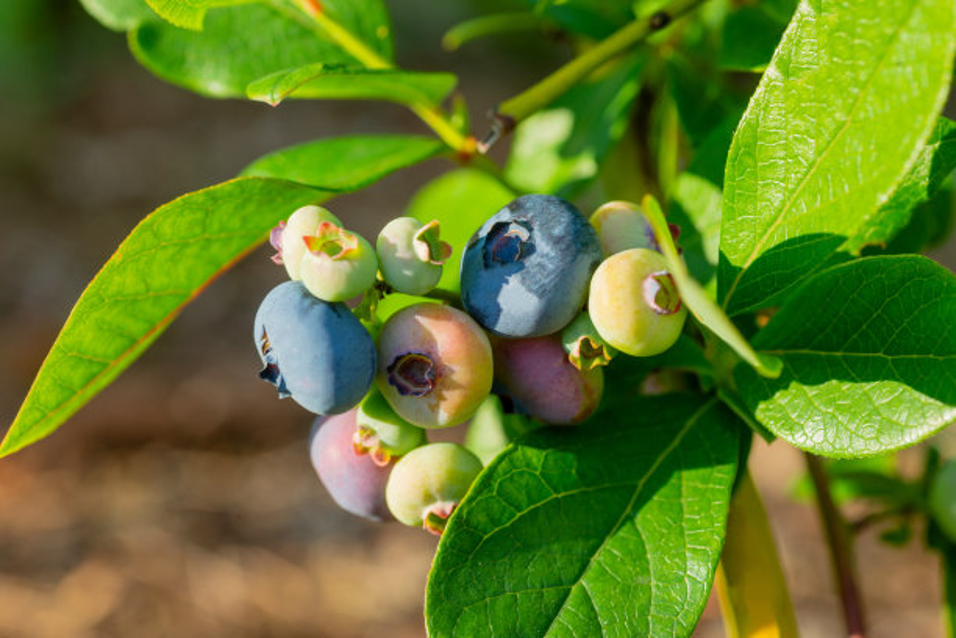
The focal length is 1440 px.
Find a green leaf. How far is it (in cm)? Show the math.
Pixel: (861, 358)
Opposite edges: (769, 429), (955, 283)
Apparent size = √((955 - 769)² + (429 - 283)²) = 236 px
True size ≈ 2.5 cm
Distance = focal length × true size / apparent size = 1440 × 2.5 / 236 = 15.3 cm
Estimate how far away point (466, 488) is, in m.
0.164
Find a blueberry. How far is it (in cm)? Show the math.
Pixel: (530, 268)
Opposite edges: (481, 324), (577, 210)
Apparent size = √((577 - 481)² + (324 - 210)²) = 149 px
True size ≈ 1.6 cm
Distance = focal length × true size / apparent size = 1440 × 1.6 / 149 = 15.5 cm
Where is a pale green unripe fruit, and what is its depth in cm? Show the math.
Pixel: (636, 304)
Opposite edges: (617, 254), (655, 354)
Apparent size = √((655 - 617)² + (354 - 254)²) = 107 px
True size ≈ 1.1 cm
Distance = focal length × true size / apparent size = 1440 × 1.1 / 107 = 14.8 cm
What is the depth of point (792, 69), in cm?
14.7
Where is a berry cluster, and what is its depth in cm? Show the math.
Pixel: (455, 343)
Opposite edges: (280, 396), (664, 271)
Apparent size = √((664 - 280)² + (396 - 271)²) = 404 px
True size ≈ 4.3 cm
Distance = focal length × true size / apparent size = 1440 × 4.3 / 404 = 15.3 cm
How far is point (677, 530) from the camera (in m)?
0.162
